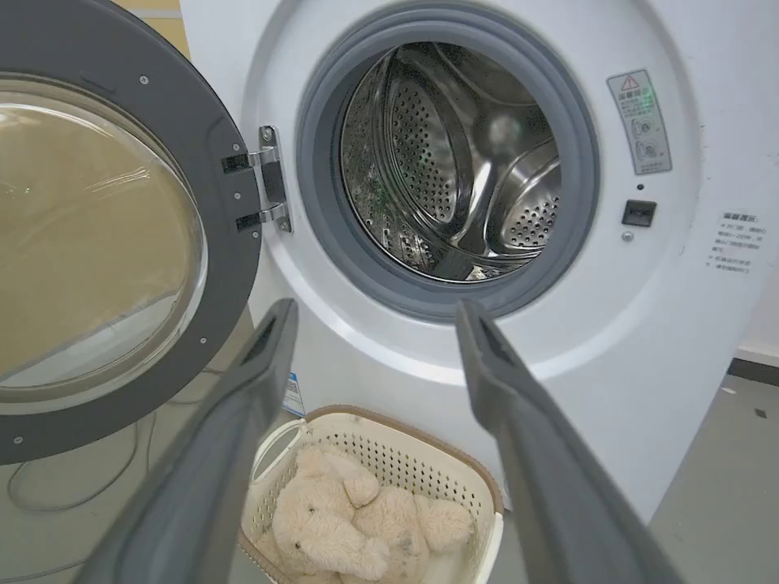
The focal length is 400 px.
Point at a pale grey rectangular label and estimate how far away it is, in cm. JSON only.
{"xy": [639, 122], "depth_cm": 30.9}
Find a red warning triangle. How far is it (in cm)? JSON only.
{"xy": [630, 81], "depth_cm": 30.0}
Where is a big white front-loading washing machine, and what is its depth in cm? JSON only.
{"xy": [663, 324], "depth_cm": 35.2}
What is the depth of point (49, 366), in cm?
37.0
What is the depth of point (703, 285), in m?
0.320
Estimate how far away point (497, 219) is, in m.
0.797
